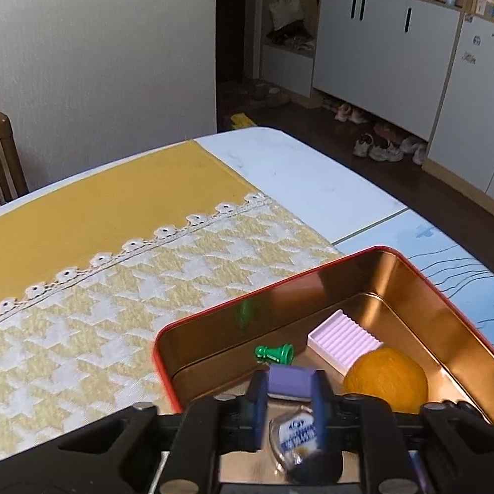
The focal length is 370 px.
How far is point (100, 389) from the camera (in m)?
0.237
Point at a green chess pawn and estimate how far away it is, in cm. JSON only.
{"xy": [275, 353], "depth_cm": 25.0}
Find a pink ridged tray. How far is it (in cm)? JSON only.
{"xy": [344, 340], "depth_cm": 26.8}
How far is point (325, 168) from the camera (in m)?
0.461
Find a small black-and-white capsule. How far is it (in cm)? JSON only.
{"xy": [299, 439], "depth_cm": 20.4}
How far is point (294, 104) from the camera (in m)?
2.499
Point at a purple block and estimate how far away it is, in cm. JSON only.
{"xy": [289, 380], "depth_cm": 23.2}
